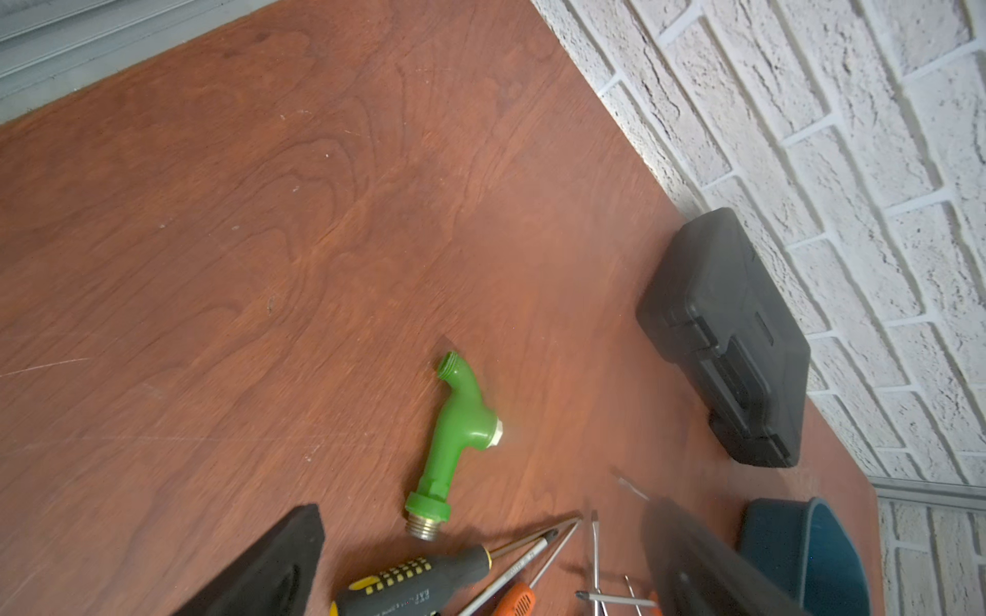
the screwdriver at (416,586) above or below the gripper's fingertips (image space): below
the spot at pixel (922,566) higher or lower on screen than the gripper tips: lower
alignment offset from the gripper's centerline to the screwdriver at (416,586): left by 4 centimetres and down by 13 centimetres
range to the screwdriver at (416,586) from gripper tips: 14 centimetres
